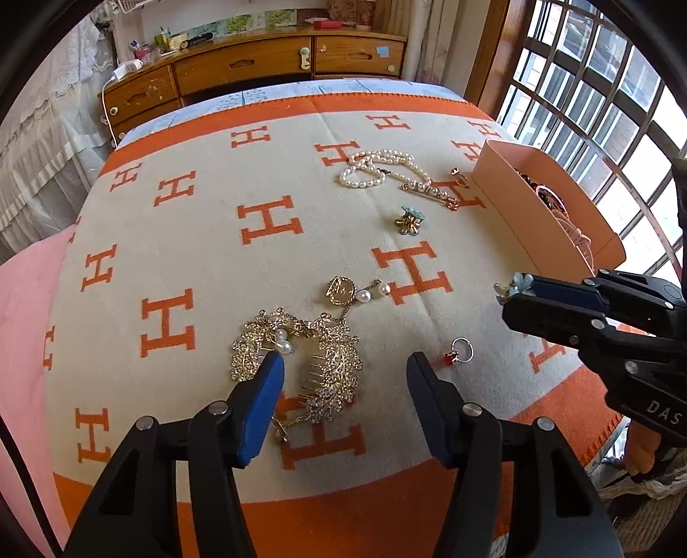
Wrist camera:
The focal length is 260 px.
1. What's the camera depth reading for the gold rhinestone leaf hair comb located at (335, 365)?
13.3 cm
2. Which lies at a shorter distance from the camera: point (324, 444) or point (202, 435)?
point (202, 435)
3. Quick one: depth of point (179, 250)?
17.5 cm
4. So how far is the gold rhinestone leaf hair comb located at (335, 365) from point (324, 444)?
4.4 cm
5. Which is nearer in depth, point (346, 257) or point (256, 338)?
point (256, 338)
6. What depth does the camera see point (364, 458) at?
12.0 cm
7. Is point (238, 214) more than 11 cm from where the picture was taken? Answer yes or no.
yes
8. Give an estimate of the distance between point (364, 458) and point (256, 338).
9.1 cm
